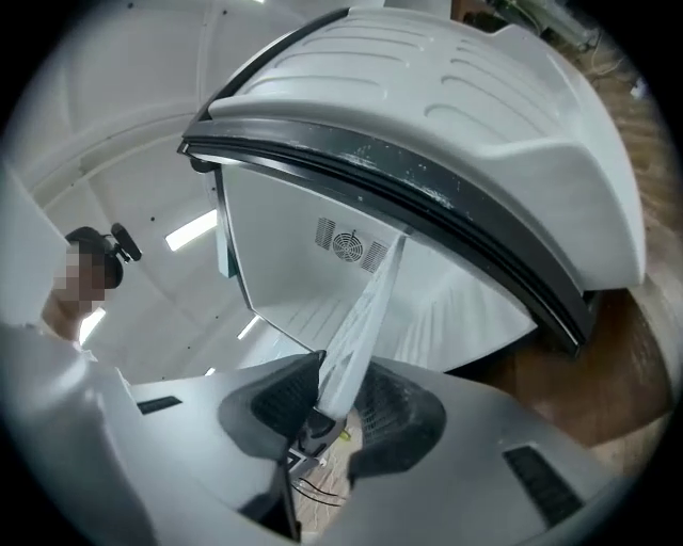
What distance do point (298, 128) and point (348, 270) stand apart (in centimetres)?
38.3

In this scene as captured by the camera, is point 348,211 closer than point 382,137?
No

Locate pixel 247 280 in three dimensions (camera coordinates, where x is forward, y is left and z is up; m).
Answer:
(0.323, 0.198, -0.014)

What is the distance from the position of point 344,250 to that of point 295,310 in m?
0.21

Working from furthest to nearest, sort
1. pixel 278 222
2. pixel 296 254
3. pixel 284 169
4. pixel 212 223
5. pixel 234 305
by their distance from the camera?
pixel 234 305
pixel 212 223
pixel 296 254
pixel 278 222
pixel 284 169

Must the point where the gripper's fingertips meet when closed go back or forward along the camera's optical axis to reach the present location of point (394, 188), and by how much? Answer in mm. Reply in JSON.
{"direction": "back", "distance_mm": 35}

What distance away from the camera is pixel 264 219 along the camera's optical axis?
0.27 m

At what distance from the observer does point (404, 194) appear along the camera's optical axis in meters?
0.07

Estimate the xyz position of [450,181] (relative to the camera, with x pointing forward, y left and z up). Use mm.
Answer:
(62, -54, 44)

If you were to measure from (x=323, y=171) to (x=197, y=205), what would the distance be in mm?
3027

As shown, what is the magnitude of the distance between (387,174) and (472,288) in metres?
0.28

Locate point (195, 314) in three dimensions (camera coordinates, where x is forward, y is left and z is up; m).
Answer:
(2.838, 3.157, -0.876)

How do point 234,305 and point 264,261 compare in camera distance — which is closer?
point 264,261

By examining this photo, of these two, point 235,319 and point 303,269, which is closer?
point 303,269

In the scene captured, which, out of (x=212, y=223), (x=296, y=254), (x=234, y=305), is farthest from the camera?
(x=234, y=305)

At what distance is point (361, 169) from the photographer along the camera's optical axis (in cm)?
7.1

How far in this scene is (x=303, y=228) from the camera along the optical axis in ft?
1.38

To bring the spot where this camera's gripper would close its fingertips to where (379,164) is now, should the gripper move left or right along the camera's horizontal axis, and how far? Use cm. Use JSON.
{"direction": "right", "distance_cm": 2.7}

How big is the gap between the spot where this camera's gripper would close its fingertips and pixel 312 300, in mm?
372

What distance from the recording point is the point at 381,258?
0.38 metres

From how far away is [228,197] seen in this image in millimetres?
189

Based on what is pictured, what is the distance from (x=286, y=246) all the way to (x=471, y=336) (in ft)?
1.39

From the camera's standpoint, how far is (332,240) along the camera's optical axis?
40.8 cm

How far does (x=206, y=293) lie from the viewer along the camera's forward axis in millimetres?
2959

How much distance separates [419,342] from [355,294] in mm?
228

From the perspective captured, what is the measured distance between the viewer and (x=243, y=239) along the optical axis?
0.841 ft

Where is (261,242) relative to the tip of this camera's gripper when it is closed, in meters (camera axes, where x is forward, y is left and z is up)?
(0.198, 0.147, 0.118)
